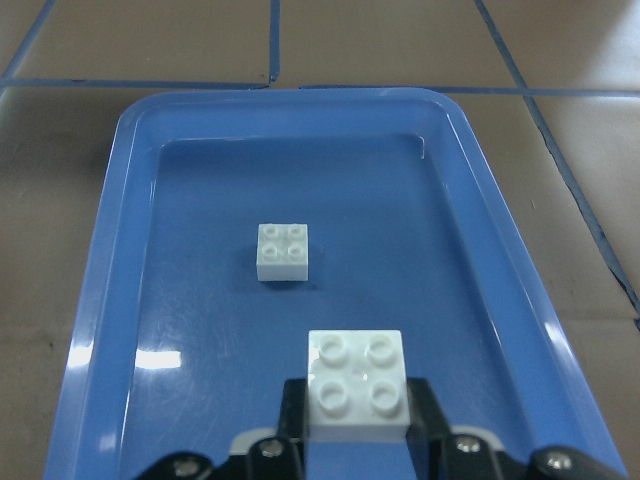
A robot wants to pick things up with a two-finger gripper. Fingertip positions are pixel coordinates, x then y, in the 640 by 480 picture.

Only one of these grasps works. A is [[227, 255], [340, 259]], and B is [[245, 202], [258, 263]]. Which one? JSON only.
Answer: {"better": "A", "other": "finger_hits_object"}

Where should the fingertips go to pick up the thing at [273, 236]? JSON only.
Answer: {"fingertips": [[243, 258], [324, 259]]}

